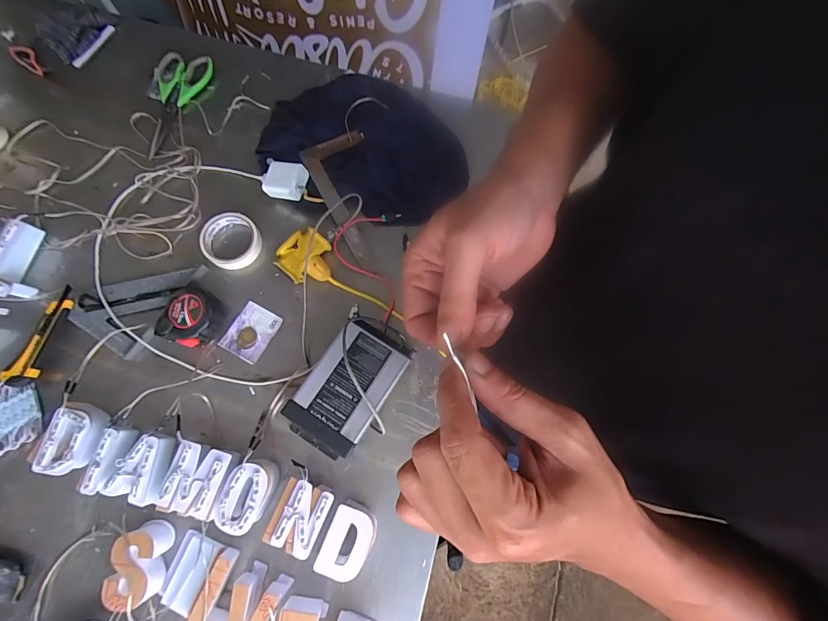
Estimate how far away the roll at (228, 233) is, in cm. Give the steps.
Opposite edges: (198, 241), (262, 241)
Real size ≈ 10.3 cm
Size in the image = 262 − 198 = 64 px
Focal length ≈ 400 px
Depth = focal length × real size ÷ size in the image = 400 × 10.3 ÷ 64 = 64.4 cm
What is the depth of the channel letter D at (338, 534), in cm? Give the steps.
Opposite edges: (363, 507), (332, 580)
Real size ≈ 10.5 cm
Size in the image = √((363 − 332)² + (580 − 507)²) = 79 px
Depth = focal length × real size ÷ size in the image = 400 × 10.5 ÷ 79 = 53.2 cm
